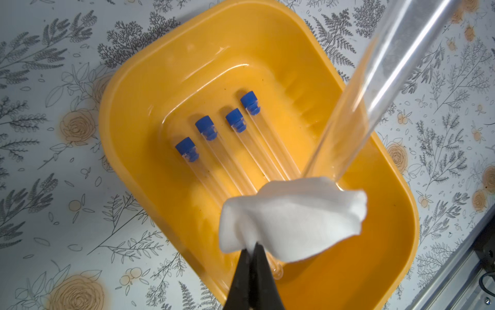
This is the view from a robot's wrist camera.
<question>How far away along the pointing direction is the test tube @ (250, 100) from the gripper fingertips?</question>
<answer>Estimated 113 mm.</answer>
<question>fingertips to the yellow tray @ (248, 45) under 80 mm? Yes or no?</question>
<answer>no</answer>
